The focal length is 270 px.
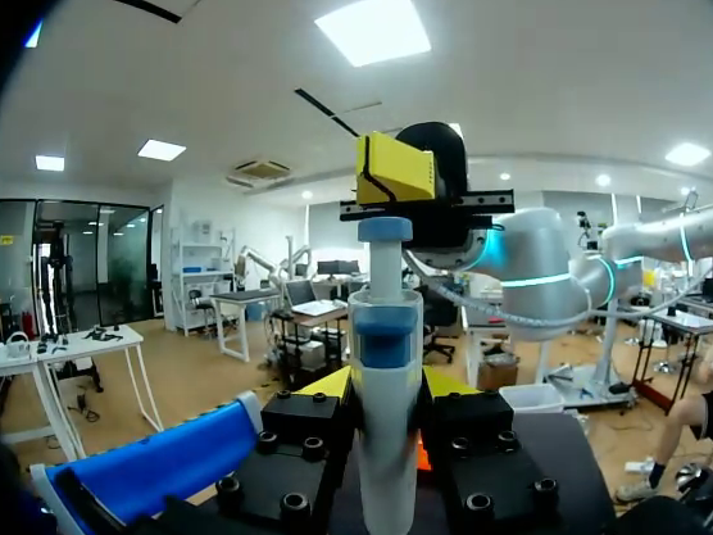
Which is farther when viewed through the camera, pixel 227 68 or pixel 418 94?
pixel 418 94

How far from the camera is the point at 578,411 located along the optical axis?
1.33 meters

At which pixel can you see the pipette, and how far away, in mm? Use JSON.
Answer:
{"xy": [385, 421], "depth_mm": 89}

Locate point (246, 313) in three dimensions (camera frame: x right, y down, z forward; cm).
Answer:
(-211.0, 87.4, 487.5)

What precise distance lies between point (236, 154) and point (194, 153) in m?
0.64

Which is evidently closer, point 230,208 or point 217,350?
point 217,350

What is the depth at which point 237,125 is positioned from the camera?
2.50 m

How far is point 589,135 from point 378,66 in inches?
99.43

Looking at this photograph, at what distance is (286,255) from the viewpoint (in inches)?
242.03

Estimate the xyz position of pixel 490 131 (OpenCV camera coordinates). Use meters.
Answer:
(1.489, -1.566, 2.551)

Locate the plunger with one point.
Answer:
(385, 231)

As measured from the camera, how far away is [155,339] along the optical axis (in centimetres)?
330.7

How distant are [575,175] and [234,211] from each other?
6156 mm

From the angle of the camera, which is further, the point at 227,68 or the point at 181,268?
the point at 181,268

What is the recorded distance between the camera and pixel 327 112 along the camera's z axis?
7.807 feet

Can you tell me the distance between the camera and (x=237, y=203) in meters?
5.05

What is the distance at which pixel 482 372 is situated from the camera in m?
2.05

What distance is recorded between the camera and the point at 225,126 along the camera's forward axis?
8.103 ft

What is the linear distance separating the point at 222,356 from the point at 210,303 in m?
1.20
